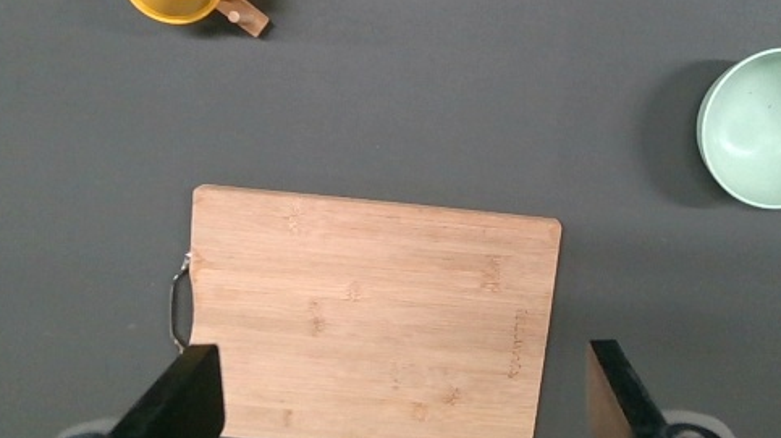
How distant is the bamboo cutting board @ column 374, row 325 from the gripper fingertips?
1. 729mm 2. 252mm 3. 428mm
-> 3. 428mm
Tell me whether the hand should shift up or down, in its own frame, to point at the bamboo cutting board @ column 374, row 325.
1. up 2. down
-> 2. down
